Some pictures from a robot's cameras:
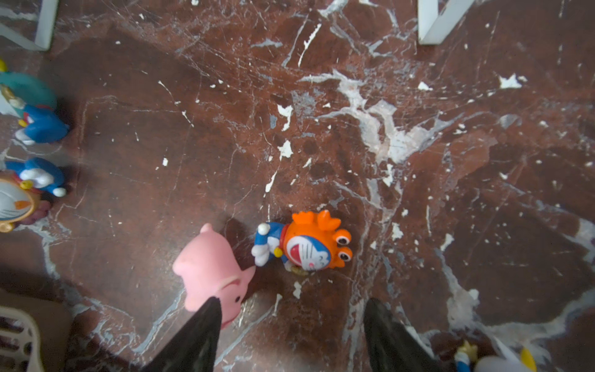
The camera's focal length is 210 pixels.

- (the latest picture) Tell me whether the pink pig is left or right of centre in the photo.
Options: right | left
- left
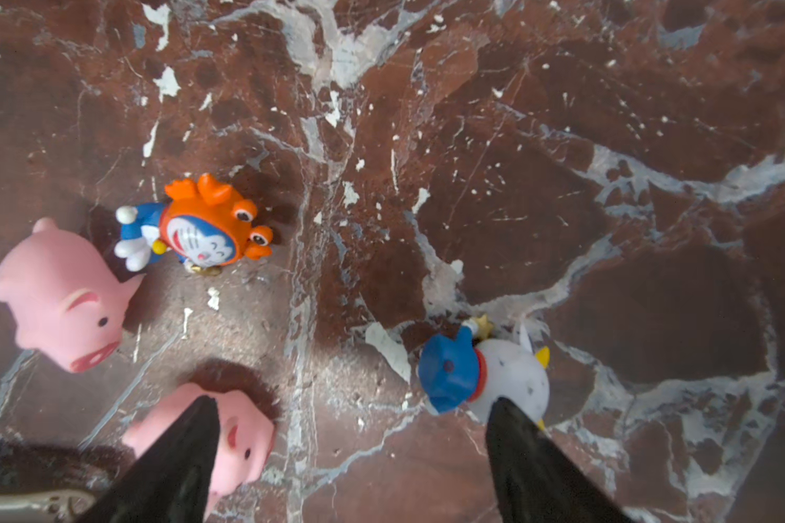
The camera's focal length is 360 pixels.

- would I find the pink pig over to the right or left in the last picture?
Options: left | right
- left
